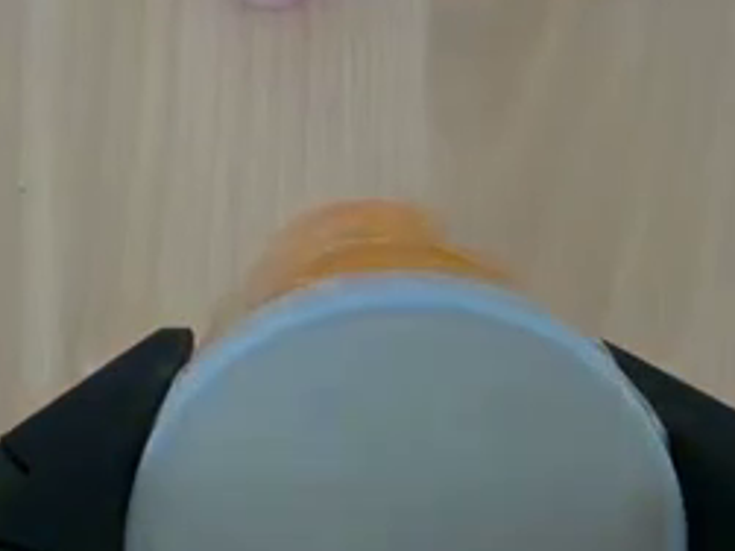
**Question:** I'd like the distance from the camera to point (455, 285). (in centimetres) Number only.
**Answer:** 7.7

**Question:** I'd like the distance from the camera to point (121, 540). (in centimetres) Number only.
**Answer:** 7.2

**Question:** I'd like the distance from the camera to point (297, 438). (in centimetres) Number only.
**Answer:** 7.6

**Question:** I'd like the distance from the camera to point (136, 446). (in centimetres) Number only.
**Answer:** 7.6

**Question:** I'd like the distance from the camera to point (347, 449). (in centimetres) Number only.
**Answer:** 7.6

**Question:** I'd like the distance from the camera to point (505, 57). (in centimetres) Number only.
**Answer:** 21.1

